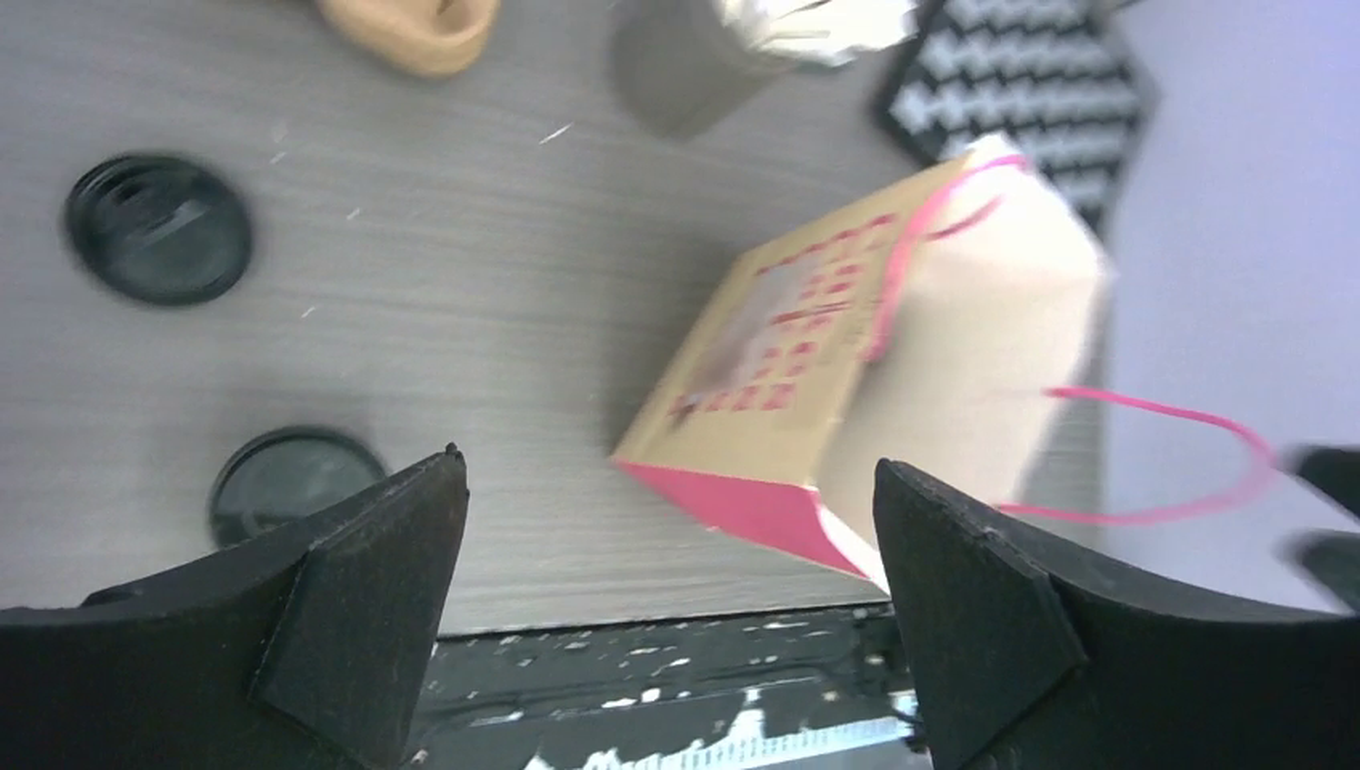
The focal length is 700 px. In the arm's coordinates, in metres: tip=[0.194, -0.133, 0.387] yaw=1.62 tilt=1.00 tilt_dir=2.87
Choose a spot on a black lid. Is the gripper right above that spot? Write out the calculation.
Black lid: at (157, 223)
Going straight down, the gripper lands at: (438, 439)
Offset right in the image ≈ -0.166 m
Offset up in the image ≈ 0.131 m
Image right, in the arm's axes = (cos(yaw), sin(yaw)) = (cos(1.62), sin(1.62)) = (-0.049, 0.999)
Image up, in the arm's axes = (-sin(yaw), cos(yaw)) = (-0.999, -0.049)
Move = offset right * image right + offset up * image up = -0.166 * (-0.049, 0.999) + 0.131 * (-0.999, -0.049) = (-0.123, -0.172) m
Goal = tip + move = (0.194, -0.133) + (-0.123, -0.172) = (0.071, -0.305) m
Length of the move = sqrt((-0.123)^2 + (-0.172)^2) = 0.211 m
Lined up (within 0.02 m)? 0.211 >= 0.02, so no
